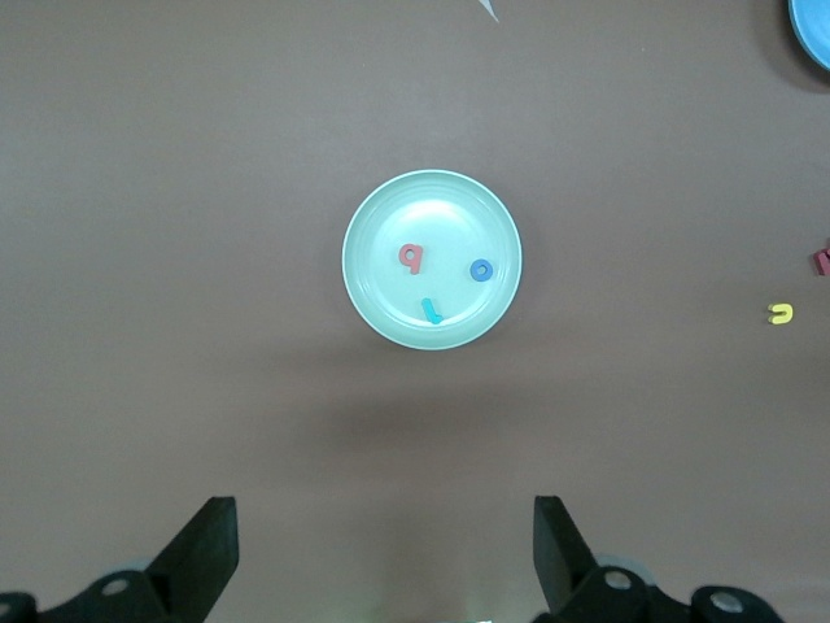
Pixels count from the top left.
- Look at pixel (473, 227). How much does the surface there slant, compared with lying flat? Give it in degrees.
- 4°
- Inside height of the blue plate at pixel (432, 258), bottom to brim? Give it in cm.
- 1.9 centimetres
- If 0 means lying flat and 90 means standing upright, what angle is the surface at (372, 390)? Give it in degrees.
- 0°
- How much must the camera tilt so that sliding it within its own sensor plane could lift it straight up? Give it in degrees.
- 80°
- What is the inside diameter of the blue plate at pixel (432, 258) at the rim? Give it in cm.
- 18.6 centimetres
